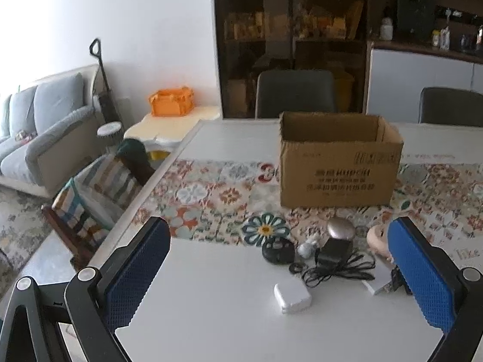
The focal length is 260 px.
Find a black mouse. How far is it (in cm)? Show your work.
Pixel: (278, 250)
Edges: (261, 250), (295, 250)
Apparent size = 295 - 261 = 34 px
True size ≈ 5.5 cm
Distance = focal length * true size / apparent size = 260 * 5.5 / 34 = 42.1 cm
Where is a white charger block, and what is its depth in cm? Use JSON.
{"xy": [292, 294], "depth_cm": 32.5}
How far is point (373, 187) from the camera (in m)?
0.500
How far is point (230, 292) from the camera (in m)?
0.355
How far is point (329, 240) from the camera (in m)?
0.419
